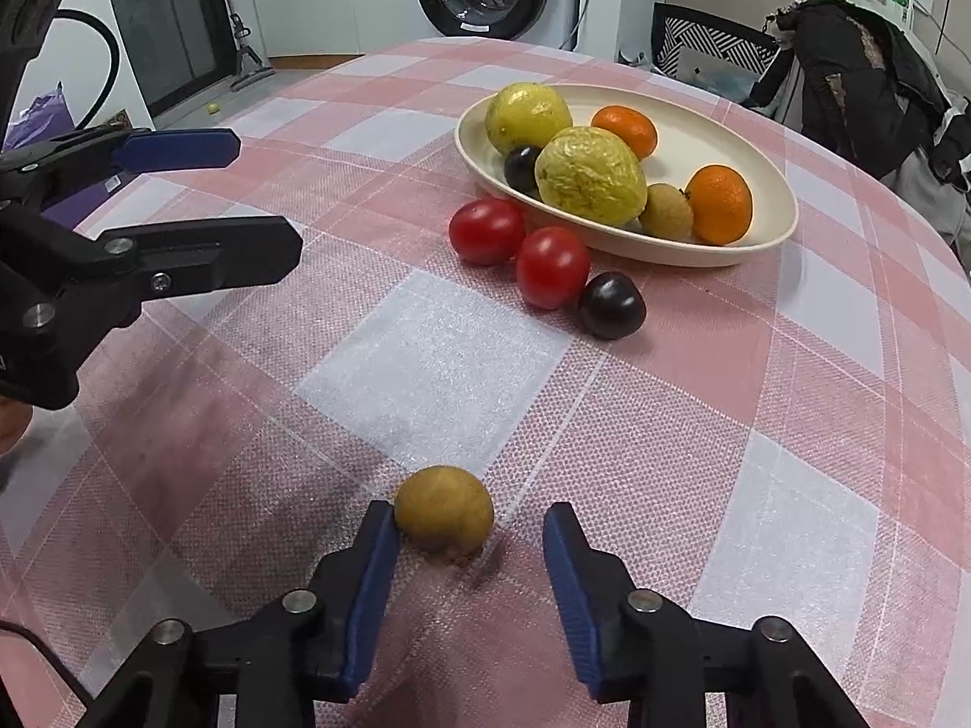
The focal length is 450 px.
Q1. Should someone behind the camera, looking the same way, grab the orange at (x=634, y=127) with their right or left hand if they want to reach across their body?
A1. left

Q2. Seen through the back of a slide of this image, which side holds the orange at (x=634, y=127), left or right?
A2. left

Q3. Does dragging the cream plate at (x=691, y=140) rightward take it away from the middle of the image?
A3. yes

